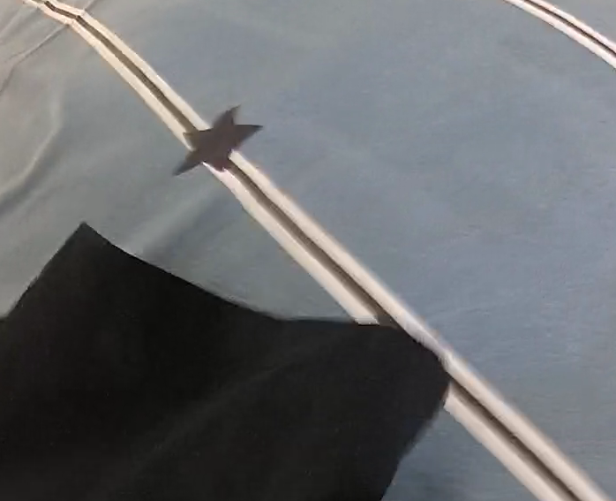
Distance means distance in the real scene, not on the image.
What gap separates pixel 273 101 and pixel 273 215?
7.3cm

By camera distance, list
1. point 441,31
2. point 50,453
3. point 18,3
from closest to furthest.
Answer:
point 50,453 → point 441,31 → point 18,3

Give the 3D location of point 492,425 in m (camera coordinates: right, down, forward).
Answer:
(0.064, 0.060, 0.175)

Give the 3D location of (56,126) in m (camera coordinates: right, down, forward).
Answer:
(-0.164, -0.088, 0.327)

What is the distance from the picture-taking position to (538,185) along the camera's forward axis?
0.726ft

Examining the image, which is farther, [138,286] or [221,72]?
[221,72]

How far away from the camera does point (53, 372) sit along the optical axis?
192mm

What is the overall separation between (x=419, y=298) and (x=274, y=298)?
0.058m

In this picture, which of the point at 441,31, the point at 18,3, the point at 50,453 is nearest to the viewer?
the point at 50,453

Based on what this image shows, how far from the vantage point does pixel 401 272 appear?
0.705 ft

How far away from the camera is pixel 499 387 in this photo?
0.597ft

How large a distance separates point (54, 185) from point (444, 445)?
25.7 centimetres

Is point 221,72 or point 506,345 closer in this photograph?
point 506,345

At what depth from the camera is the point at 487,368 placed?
18.7 cm

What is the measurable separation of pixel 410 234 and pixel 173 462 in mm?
129

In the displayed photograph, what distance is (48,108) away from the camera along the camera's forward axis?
343mm

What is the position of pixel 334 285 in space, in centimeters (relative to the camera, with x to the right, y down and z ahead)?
(1.0, 1.4, 21.8)

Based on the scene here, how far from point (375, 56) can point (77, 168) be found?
0.177 meters

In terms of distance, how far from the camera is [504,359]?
187 mm

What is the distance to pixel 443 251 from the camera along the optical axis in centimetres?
21.6

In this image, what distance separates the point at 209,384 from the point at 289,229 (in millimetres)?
79

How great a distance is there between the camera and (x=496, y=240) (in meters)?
0.213

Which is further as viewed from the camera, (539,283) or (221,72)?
(221,72)
